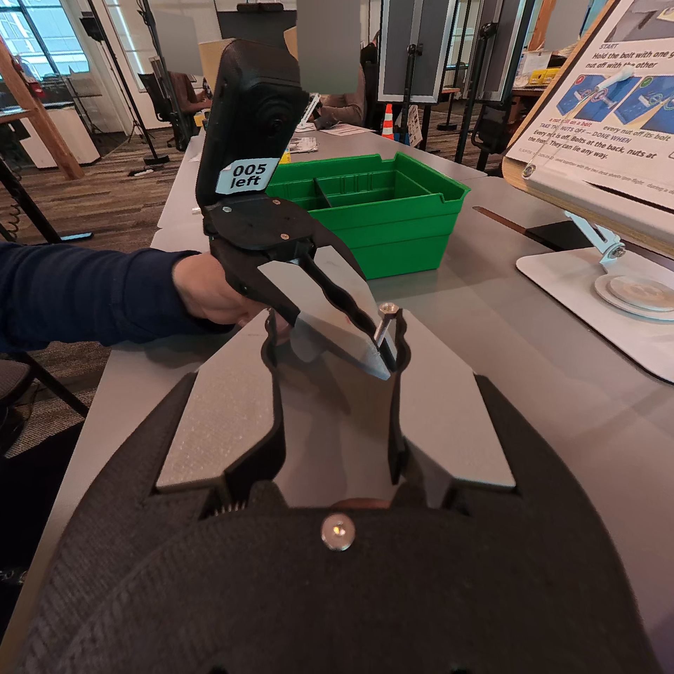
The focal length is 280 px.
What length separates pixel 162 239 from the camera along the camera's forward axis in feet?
1.645

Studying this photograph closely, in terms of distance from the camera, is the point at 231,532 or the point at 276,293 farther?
the point at 276,293

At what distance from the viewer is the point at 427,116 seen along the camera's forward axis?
371.5 centimetres

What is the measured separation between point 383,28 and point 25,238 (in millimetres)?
3303

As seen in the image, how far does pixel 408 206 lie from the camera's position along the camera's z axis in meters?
0.303

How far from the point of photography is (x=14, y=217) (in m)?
2.842

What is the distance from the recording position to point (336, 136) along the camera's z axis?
117.0 centimetres

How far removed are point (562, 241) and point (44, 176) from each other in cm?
626.1

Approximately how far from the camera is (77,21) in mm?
4418

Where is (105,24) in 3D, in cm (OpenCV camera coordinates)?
(-377.8, -510.2, 461.5)

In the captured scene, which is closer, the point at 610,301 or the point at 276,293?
the point at 276,293

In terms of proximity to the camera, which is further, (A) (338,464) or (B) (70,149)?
(B) (70,149)

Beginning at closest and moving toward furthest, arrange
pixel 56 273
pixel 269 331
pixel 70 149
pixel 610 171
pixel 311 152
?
1. pixel 269 331
2. pixel 610 171
3. pixel 56 273
4. pixel 311 152
5. pixel 70 149

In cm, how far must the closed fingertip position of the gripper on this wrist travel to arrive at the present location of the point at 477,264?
31.9

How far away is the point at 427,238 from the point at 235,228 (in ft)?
0.801

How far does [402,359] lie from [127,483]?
89 millimetres

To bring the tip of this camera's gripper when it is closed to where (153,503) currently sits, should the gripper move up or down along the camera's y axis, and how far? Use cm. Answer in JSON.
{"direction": "down", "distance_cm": 4.8}

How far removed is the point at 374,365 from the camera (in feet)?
0.540

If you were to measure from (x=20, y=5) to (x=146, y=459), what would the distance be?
7.765 meters

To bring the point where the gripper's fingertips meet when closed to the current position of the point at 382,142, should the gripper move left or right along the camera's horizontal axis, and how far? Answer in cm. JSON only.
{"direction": "right", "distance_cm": 16.7}

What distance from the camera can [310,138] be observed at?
1.143 m

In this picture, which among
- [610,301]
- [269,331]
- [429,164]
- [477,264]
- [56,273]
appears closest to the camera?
[269,331]

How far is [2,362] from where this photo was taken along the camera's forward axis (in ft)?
1.264

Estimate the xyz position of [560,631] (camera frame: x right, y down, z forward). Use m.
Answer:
(0.031, 0.041, 0.039)

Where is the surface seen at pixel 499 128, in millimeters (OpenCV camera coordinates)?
(1324, -1698, 2300)

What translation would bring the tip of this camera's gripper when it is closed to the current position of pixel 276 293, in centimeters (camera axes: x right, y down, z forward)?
(-3.5, -1.1, 1.1)

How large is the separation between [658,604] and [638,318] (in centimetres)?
26.0
